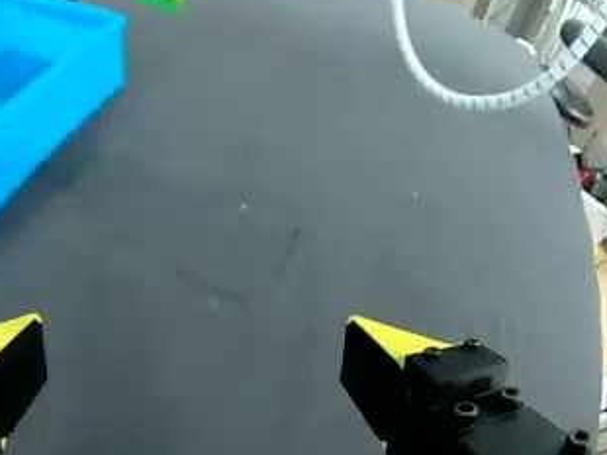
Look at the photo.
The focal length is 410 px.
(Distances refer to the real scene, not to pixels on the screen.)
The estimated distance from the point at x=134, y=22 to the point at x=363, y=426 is 45.2 cm.
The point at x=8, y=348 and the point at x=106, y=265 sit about 17.1 cm from each other.
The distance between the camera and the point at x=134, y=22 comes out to 39.9 cm.
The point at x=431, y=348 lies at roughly 9.4 cm from the camera.
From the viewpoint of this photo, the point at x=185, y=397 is 21.0 cm away.
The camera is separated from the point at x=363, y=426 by 22.9 cm.
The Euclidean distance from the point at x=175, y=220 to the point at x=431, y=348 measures 21.5 cm.
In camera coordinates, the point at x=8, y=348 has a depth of 7.5 cm.
